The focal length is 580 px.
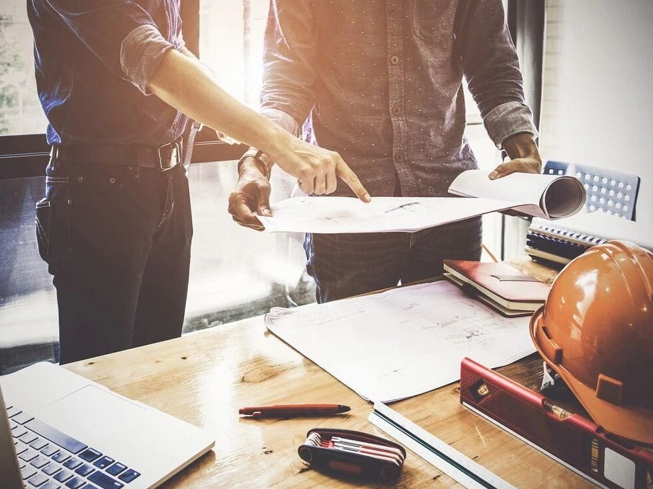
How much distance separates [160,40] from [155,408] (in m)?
0.72

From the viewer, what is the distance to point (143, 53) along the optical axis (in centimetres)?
114

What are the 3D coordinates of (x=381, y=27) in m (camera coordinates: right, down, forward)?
(0.13, -0.53, 1.45)

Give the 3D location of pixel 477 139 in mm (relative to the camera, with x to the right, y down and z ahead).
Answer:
(842, -589, 3300)

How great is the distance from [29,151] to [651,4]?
8.05 ft

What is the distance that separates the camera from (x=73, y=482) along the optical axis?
2.04 ft

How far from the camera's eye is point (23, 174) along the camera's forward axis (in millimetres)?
1995

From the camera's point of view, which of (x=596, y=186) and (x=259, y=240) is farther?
(x=259, y=240)

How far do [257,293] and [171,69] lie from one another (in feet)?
5.77

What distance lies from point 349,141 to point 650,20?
1.67m

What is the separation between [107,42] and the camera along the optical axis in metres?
1.18

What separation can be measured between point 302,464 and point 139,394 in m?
0.29

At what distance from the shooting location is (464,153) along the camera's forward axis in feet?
5.21

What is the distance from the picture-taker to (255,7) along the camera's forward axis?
2.47 meters

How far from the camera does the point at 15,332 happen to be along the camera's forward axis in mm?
2169

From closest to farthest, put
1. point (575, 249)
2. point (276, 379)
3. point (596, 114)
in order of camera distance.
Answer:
1. point (276, 379)
2. point (575, 249)
3. point (596, 114)

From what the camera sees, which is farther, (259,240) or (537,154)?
(259,240)

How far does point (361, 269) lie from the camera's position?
4.82 ft

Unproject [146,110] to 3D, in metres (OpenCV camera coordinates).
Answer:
(-0.47, -0.35, 1.52)

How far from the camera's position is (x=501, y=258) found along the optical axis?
336 centimetres

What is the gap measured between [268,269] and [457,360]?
1971mm

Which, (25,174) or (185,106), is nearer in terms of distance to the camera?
(185,106)

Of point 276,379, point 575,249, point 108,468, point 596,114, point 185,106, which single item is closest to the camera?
point 108,468
